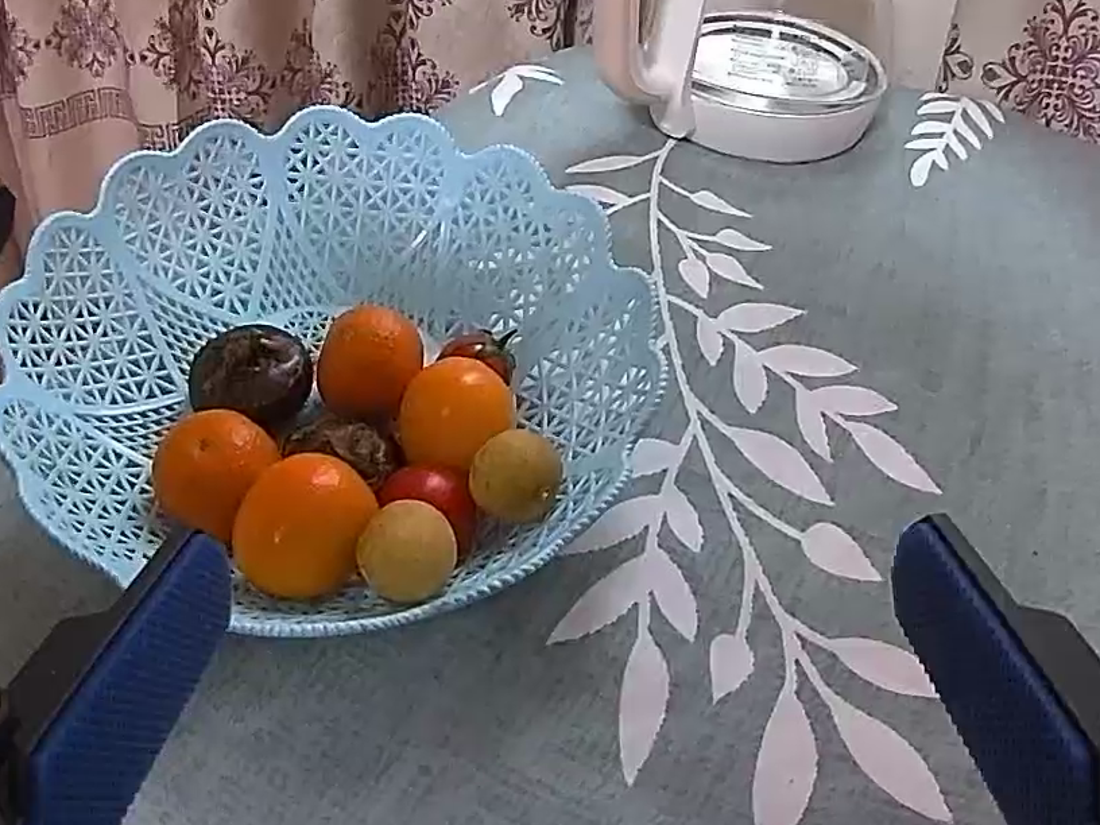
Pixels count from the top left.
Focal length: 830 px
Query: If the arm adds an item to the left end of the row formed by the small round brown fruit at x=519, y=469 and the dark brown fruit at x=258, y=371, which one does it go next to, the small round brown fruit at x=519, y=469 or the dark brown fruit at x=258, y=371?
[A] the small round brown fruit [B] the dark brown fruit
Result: [B] the dark brown fruit
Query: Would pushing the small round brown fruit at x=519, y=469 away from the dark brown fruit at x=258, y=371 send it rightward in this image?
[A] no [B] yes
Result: [B] yes
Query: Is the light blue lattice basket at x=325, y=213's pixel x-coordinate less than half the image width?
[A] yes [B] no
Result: [A] yes
